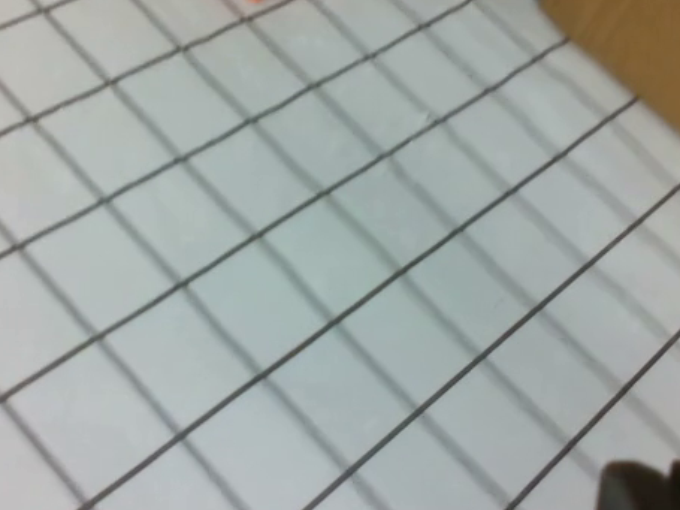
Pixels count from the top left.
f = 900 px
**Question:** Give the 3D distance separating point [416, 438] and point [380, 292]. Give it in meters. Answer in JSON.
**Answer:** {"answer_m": 0.063}

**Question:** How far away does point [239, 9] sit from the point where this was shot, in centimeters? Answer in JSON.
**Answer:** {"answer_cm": 43.1}

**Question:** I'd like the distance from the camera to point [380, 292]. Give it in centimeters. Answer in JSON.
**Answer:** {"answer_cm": 36.9}

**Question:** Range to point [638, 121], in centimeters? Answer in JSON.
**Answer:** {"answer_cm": 46.7}

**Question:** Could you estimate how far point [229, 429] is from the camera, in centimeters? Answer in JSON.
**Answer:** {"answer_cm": 32.0}

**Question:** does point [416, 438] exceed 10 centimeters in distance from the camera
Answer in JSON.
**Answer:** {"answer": true}

